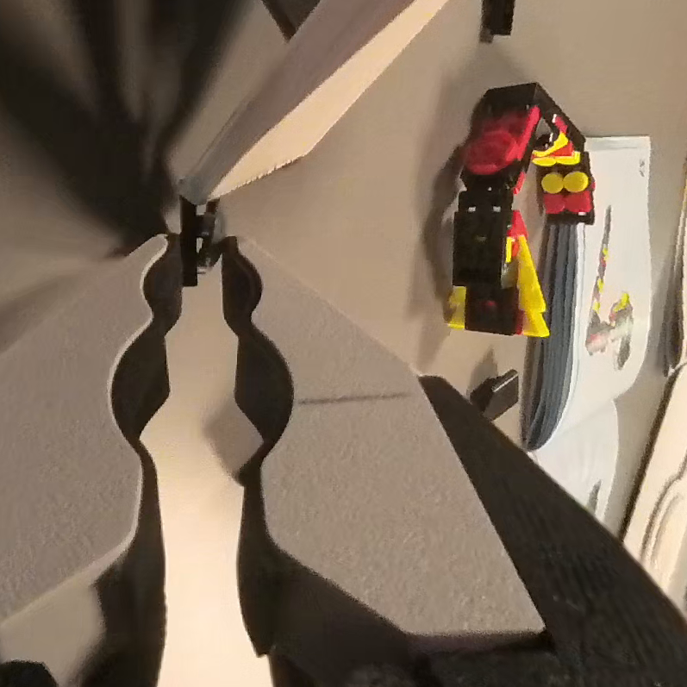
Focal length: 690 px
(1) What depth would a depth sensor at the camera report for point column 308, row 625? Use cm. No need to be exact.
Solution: 7 cm
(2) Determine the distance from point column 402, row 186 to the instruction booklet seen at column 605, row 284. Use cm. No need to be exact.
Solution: 16 cm
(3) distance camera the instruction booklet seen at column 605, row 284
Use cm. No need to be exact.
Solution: 34 cm
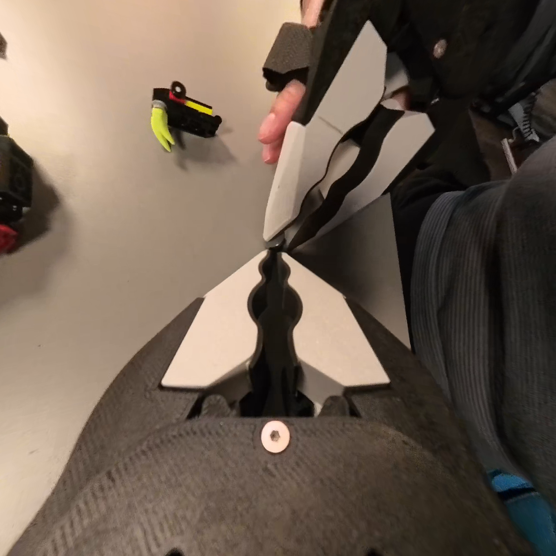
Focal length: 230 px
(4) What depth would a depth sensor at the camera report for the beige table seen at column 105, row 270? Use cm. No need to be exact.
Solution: 12 cm
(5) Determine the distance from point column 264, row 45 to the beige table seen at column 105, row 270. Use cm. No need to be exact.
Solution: 22 cm
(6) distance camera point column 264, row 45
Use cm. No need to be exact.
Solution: 20 cm
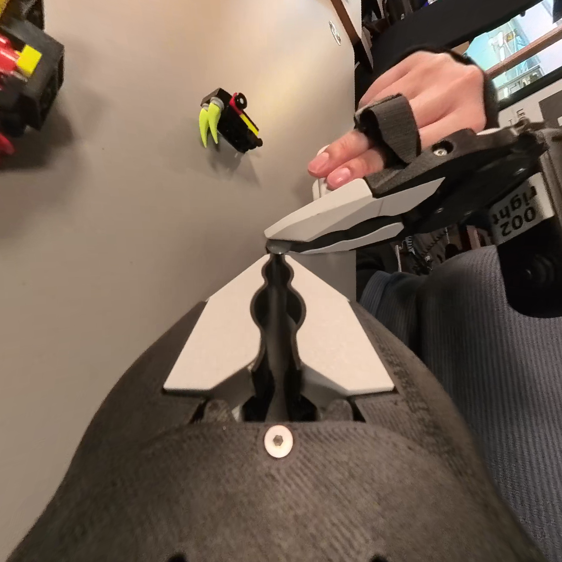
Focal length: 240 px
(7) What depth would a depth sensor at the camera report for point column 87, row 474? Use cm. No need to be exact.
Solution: 5 cm
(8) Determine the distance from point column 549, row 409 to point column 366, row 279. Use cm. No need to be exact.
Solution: 22 cm
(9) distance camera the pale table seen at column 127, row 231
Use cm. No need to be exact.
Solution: 10 cm
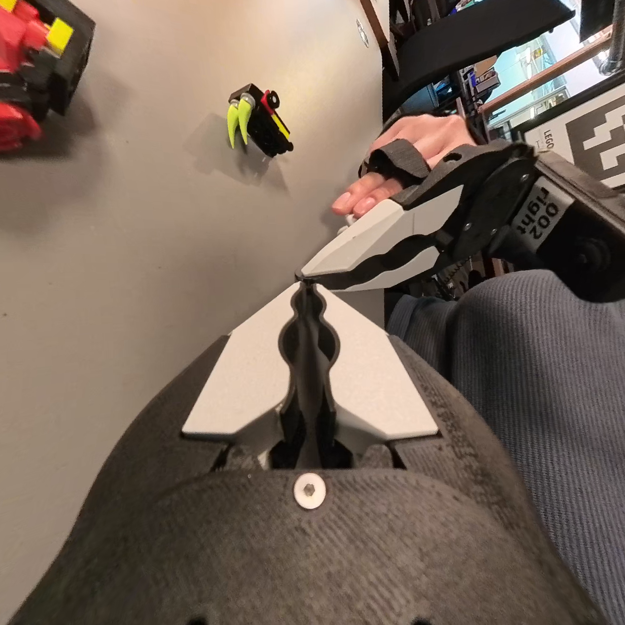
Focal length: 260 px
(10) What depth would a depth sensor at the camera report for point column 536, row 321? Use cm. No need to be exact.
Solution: 22 cm
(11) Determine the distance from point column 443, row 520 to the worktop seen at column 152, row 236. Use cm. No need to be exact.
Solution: 12 cm
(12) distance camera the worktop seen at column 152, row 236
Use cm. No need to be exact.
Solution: 10 cm
